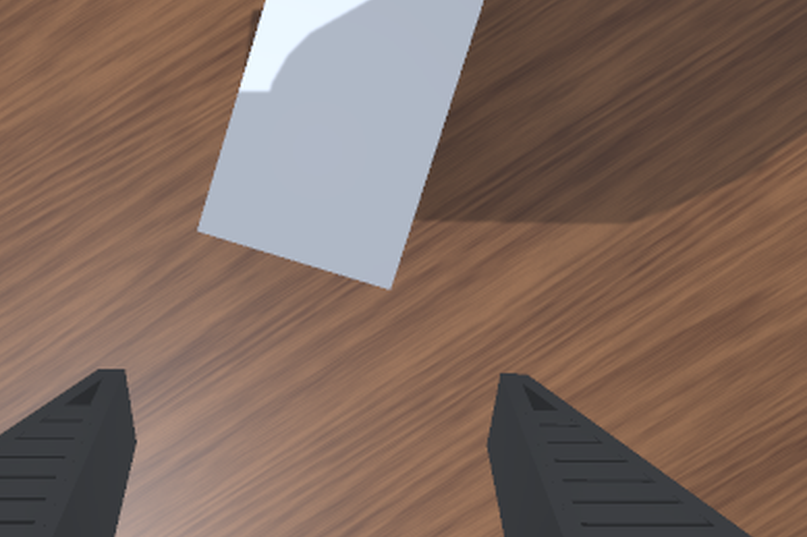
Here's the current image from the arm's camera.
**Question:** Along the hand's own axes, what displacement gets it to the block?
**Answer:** Right 0.3 inches, up 1.5 inches, forward 2.4 inches

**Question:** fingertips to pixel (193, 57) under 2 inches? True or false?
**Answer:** False

